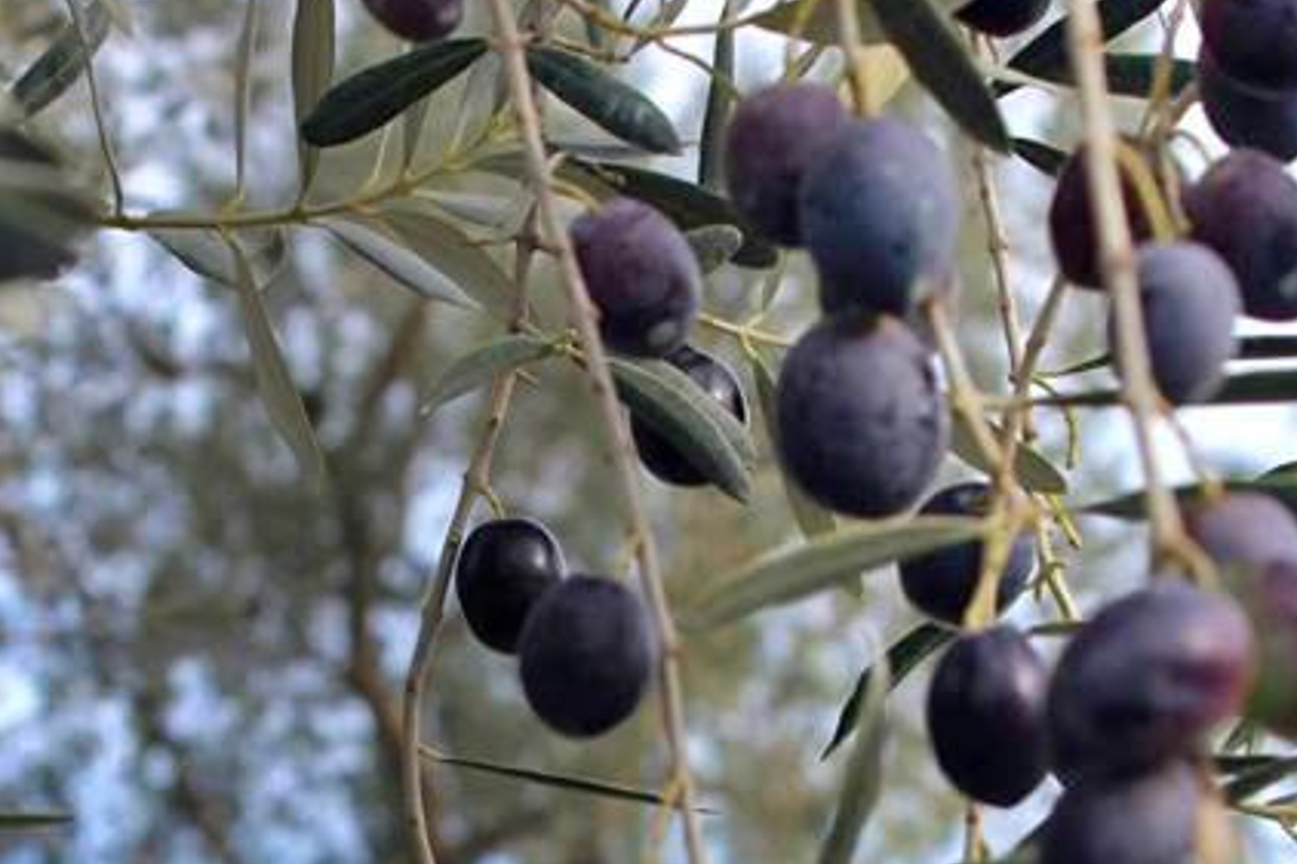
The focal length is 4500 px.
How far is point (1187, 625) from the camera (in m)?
0.396
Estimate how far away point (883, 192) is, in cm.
44.1
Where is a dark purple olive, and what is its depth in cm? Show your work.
Location: (1147, 681)
Edges: (1052, 764), (1240, 607)
Apparent size = √((1240 - 1052)² + (764 - 607)²) = 245 px
Physical size ≈ 2.2 cm
Distance = focal length × physical size / apparent size = 4500 × 2.2 / 245 = 40.4 cm
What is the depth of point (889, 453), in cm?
44.8
